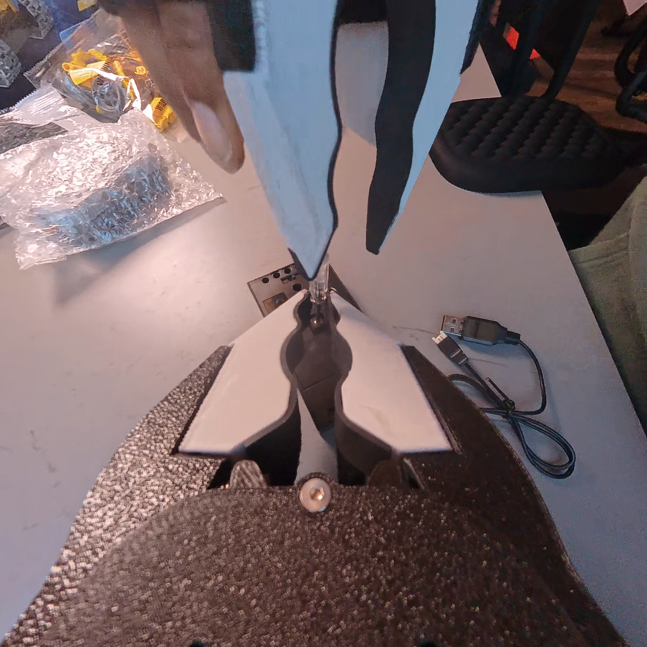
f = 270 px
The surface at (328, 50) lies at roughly 61 millimeters from the camera.
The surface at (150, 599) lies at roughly 40 millimeters from the camera.
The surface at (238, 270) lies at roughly 214 millimeters from the camera.
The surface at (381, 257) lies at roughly 219 millimeters from the camera.
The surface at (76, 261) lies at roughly 219 millimeters from the camera.
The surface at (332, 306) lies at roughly 122 millimeters from the camera.
